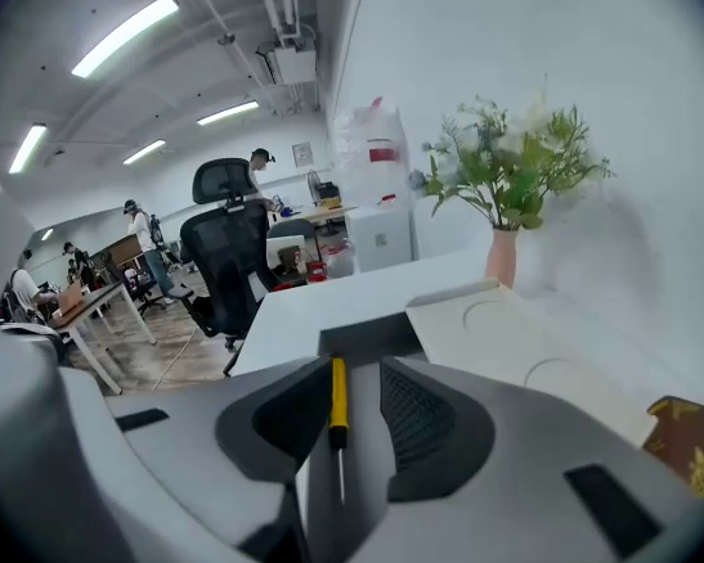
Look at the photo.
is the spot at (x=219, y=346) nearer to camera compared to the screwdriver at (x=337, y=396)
no
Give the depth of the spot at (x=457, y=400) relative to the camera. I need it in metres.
I'd estimate 0.060 m.
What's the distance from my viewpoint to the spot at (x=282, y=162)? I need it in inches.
About 171.5 in.
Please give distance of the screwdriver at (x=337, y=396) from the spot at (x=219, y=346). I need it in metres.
That's roughly 2.075 m.
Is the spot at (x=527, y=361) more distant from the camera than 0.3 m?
no
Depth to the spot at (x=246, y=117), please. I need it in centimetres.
Roughly 363.8 cm.
